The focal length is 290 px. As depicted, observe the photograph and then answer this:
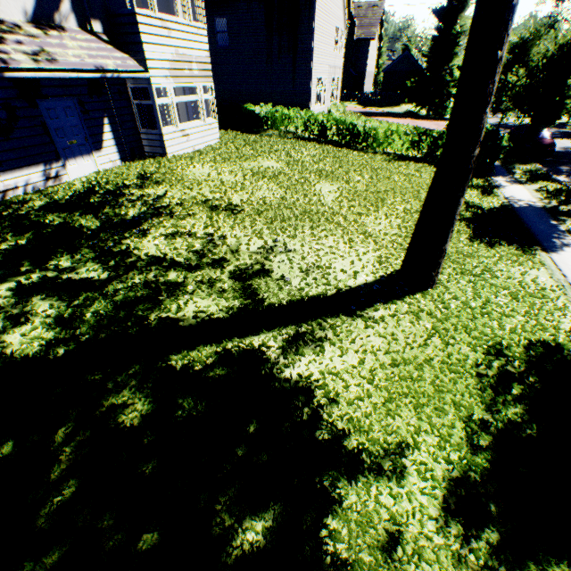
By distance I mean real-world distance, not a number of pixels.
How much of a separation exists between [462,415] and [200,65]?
15.5 meters

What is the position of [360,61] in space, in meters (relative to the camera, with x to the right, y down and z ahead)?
(10.53, -31.34, 39.88)

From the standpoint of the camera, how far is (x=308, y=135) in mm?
18203

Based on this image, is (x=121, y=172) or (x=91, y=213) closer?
(x=91, y=213)

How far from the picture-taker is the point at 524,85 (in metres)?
15.9

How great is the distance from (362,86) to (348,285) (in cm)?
4656

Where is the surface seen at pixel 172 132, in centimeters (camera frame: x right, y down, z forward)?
(-464, -629, 1173)

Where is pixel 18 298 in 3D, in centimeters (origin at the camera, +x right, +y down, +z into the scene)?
(-447, 22, 478)

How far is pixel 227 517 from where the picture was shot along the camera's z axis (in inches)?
112

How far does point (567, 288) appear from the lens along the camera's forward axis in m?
7.04

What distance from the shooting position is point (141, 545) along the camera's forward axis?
2.61 m

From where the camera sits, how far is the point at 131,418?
11.2 feet

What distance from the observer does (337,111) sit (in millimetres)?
25609

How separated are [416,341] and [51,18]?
12.8 m

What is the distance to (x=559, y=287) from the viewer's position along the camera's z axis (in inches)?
281

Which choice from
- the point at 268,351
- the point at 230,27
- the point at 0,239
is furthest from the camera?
the point at 230,27

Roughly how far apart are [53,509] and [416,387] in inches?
178

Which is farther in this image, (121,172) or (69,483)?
(121,172)

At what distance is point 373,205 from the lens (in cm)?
1009

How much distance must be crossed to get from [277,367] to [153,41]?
12.2m

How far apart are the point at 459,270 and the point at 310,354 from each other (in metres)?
5.10

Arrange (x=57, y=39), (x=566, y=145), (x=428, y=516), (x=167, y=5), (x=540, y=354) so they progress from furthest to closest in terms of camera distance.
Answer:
(x=566, y=145), (x=167, y=5), (x=57, y=39), (x=540, y=354), (x=428, y=516)

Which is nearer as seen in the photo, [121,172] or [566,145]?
[121,172]
